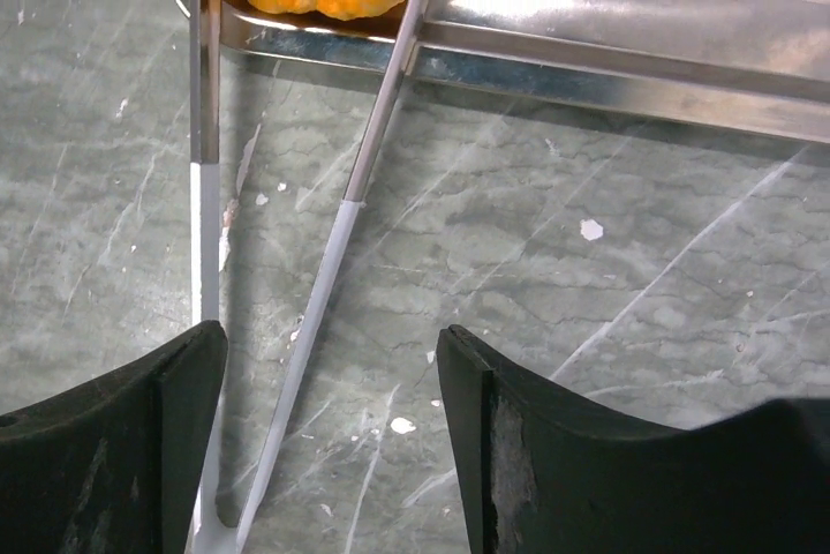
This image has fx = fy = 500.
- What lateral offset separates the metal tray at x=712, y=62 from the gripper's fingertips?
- Looks like 11.4 centimetres right.
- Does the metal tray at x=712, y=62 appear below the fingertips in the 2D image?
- No.
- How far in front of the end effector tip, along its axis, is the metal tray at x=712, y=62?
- Estimated 6.3 centimetres.
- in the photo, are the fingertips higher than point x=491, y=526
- Yes.
